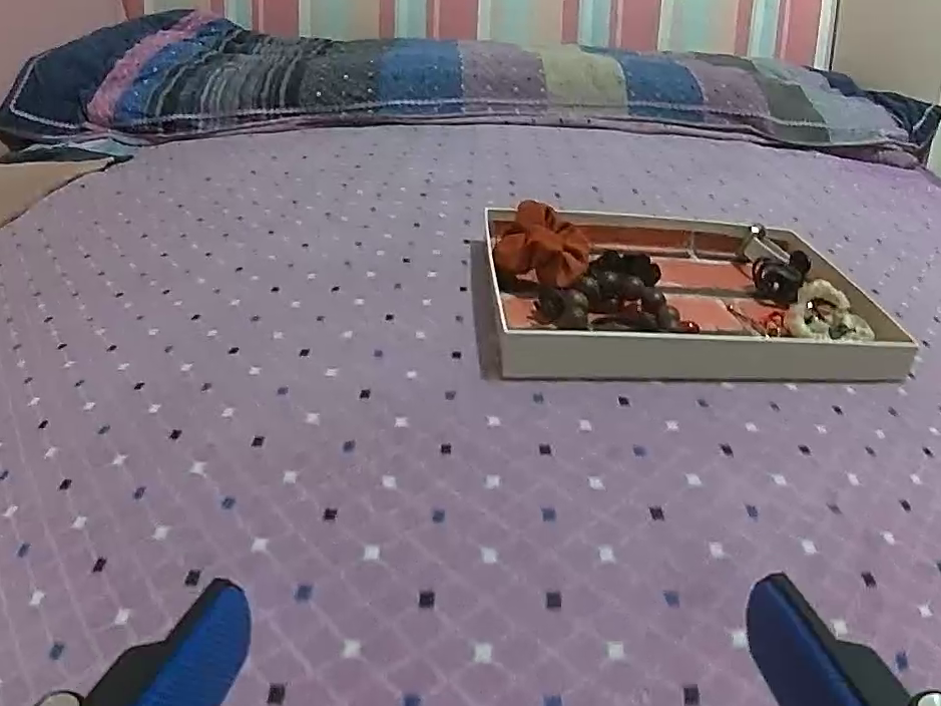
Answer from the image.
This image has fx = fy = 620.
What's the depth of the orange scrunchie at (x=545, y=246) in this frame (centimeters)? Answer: 46.8
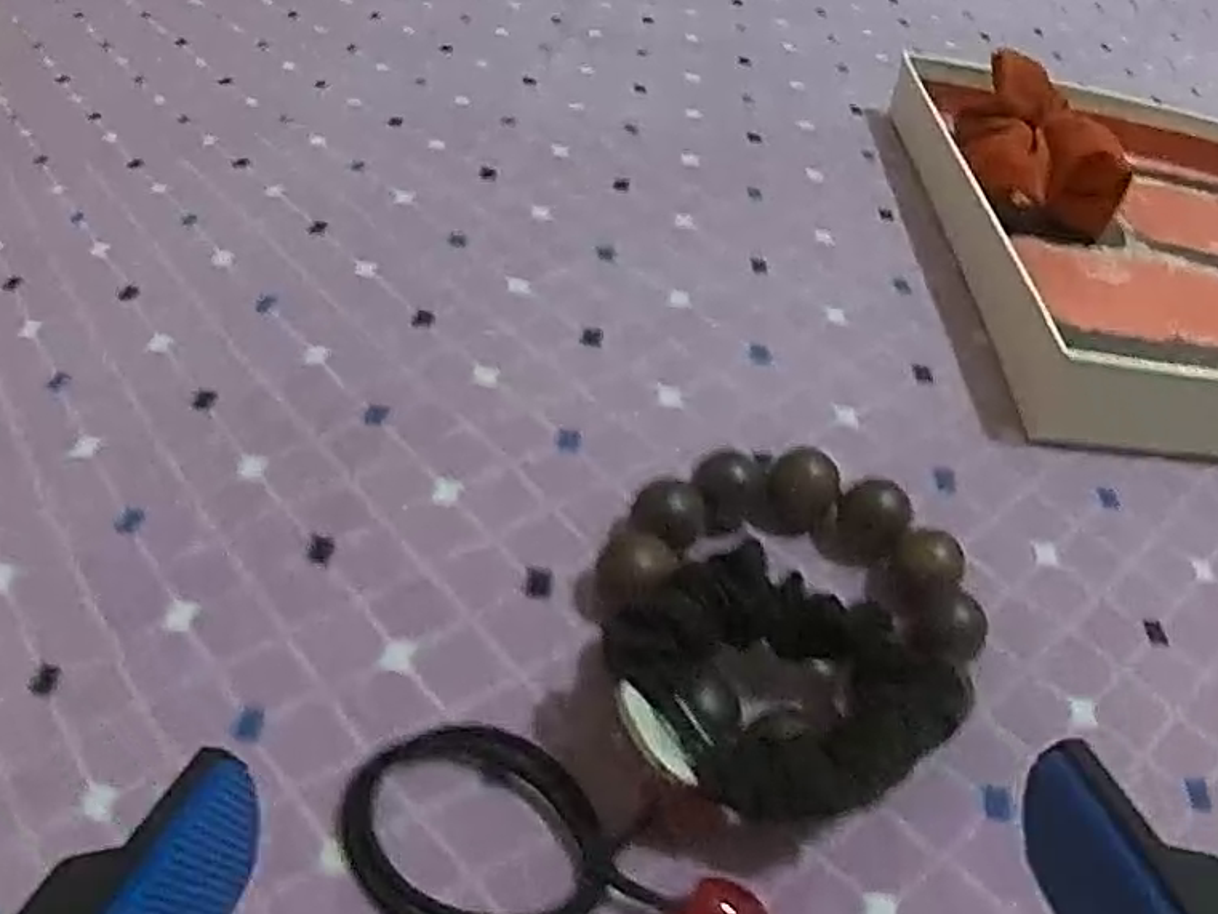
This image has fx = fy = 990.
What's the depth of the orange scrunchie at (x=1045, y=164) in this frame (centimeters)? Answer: 36.4
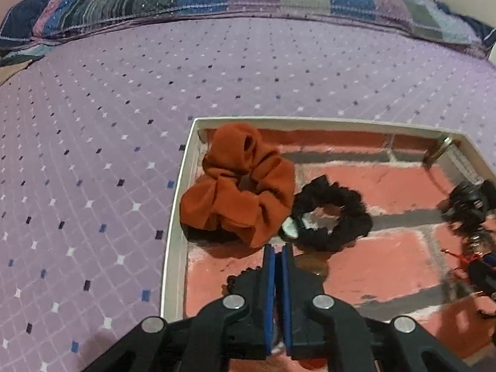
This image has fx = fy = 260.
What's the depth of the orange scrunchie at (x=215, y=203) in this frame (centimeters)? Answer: 15.5
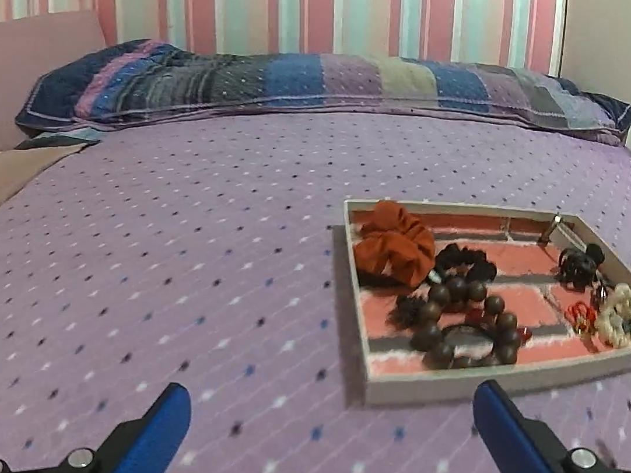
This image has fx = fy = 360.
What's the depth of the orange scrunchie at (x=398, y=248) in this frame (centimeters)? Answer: 29.8
